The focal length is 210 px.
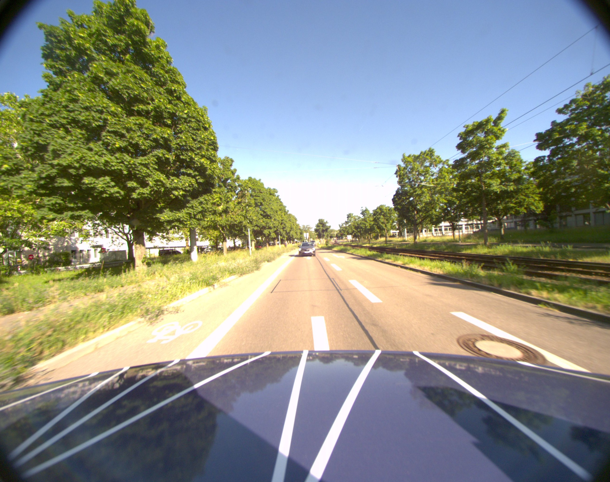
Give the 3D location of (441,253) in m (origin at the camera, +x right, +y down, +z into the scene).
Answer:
(12.21, 0.93, 19.40)

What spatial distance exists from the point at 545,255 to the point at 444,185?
17328mm

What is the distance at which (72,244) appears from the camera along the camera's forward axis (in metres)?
42.0

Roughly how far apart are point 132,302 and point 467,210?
42.3m

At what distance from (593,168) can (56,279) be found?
46.3 meters

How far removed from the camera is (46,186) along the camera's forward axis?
805cm

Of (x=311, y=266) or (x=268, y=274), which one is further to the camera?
(x=311, y=266)

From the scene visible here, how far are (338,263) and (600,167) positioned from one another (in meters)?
29.6

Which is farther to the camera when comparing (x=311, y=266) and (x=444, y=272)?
(x=311, y=266)

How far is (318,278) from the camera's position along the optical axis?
9.64 m

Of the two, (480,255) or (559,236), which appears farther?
(559,236)

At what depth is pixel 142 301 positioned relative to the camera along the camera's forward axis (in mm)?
5189

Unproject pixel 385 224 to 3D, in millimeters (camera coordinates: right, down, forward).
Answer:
(14989, -3568, 40563)

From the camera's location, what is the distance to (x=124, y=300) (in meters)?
4.88

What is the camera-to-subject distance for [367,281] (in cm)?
853

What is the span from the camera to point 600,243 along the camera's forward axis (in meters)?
19.1

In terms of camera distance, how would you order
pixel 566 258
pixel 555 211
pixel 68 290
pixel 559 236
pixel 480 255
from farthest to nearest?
pixel 555 211 → pixel 559 236 → pixel 480 255 → pixel 566 258 → pixel 68 290

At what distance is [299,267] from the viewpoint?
1361 centimetres

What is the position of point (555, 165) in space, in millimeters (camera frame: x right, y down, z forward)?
(22732, -7065, 19496)

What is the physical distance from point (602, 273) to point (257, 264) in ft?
49.5

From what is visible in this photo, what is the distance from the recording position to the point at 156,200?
32.8 ft

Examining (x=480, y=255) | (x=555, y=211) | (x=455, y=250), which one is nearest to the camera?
(x=480, y=255)

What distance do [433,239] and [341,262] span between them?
3811 centimetres
